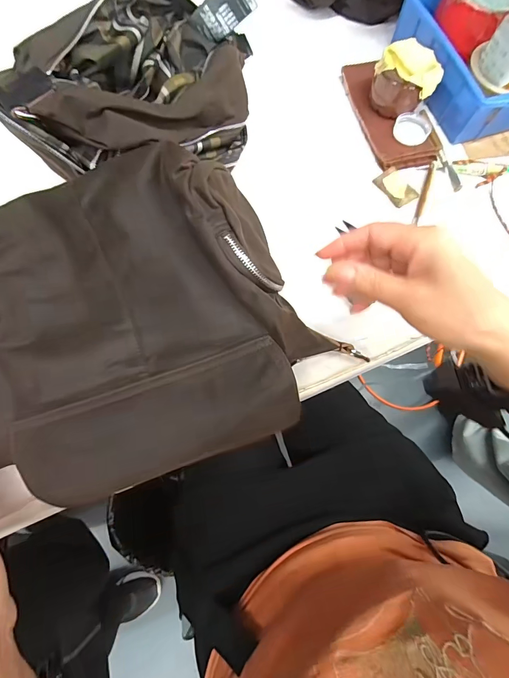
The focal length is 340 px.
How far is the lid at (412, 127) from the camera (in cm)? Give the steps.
Edges: (392, 129), (431, 129)
Actual size ≈ 4.6 cm
Apparent size = 431 − 392 = 39 px
Depth = focal length × actual size ÷ apparent size = 340 × 4.6 ÷ 39 = 40.1 cm
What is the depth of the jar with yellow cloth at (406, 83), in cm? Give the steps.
Edges: (425, 47), (378, 114)
Actual size ≈ 9.4 cm
Apparent size = √((425 − 378)² + (114 − 47)²) = 82 px
Depth = focal length × actual size ÷ apparent size = 340 × 9.4 ÷ 82 = 39.0 cm
